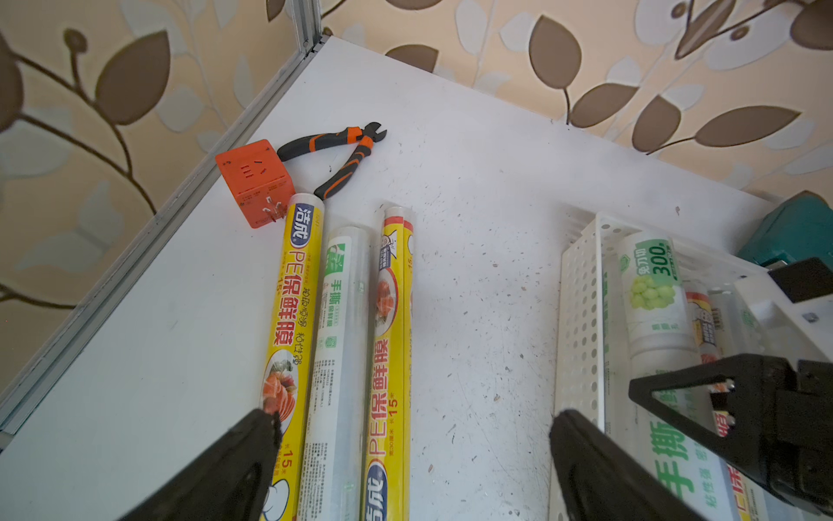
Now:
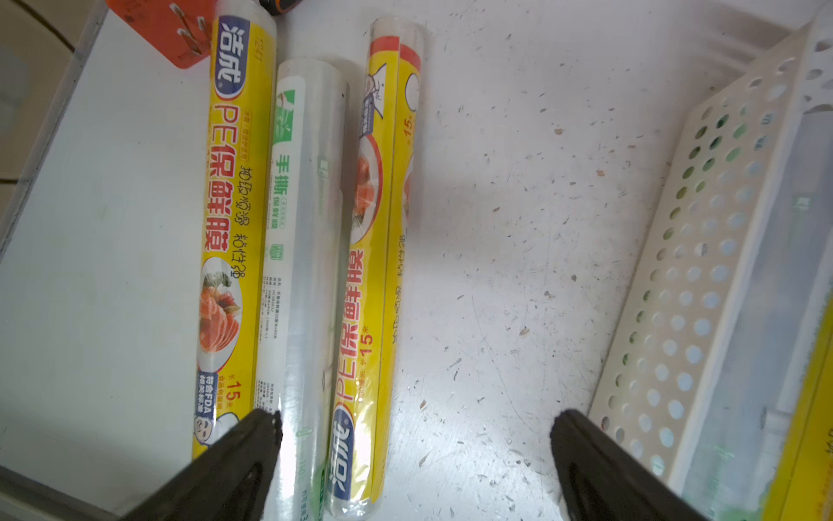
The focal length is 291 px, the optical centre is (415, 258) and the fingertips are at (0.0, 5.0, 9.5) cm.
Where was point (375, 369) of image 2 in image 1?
[399, 429]
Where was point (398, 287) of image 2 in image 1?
[410, 365]
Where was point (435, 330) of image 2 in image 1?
[435, 403]
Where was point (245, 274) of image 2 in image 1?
[301, 362]
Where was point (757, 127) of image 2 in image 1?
[590, 262]
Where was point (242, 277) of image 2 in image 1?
[300, 364]
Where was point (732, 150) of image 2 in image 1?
[584, 273]
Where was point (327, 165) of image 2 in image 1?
[362, 285]
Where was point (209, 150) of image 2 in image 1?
[283, 278]
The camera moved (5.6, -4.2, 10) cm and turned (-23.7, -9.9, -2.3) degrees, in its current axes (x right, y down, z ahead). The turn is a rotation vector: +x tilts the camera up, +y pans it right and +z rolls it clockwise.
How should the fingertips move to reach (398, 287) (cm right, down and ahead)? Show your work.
In image 1: (410, 365)
Lens distortion: small
Corrected for the turn = (410, 365) rotated by (23.7, 9.9, 2.3) degrees = (458, 241)
Shift in x = 458 - 398 = 60 px
Pixels from centre = 458 - 415 = 43 px
Depth = (focal length * move right - pixels from centre * move ahead) / shift = (291 * 5.6 - 43 * 10) / 60 = (1629.6 - 430) / 60 = 1199.6 / 60 = 20.0 cm
Right of the camera = (x - centre x) * depth / focal length = (398 - 415) * 20.0 / 291 = -1.2 cm
Down from the camera = (y - centre y) * depth / focal length = (287 - 258) * 20.0 / 291 = 2.0 cm
From the fingertips = (right, down, depth) - fingertips = (-1.2, 2.0, 20.0) - (0.0, 5.0, 9.5) = (-1.2, -3.0, 10.5) cm
Would closing now pinch that exact spot? no
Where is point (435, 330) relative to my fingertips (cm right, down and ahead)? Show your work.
In image 1: (435, 403)
Lens distortion: small, but non-square pixels can throw off triangulation
Depth by eye: about 22.5 cm
Right of the camera: about 1.6 cm
Down from the camera: about 5.2 cm
From the fingertips = (right, down, depth) - fingertips = (1.6, 5.2, 22.5) - (0.0, 5.0, 9.5) = (1.6, 0.2, 13.0) cm
Would closing now pinch that exact spot? no
